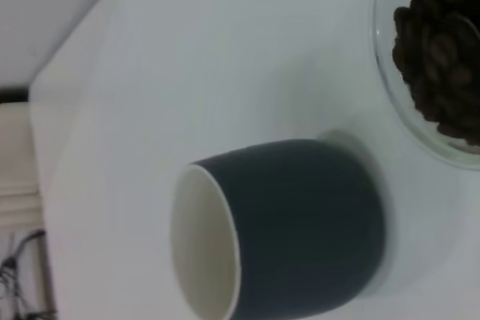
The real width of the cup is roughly 111 millimetres.
